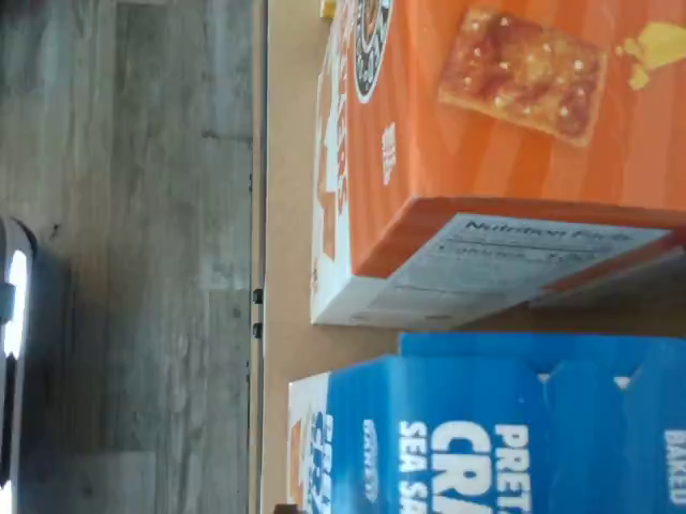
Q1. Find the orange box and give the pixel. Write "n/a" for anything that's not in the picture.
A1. column 482, row 149

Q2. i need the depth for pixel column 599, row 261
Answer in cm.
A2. 17.4cm.

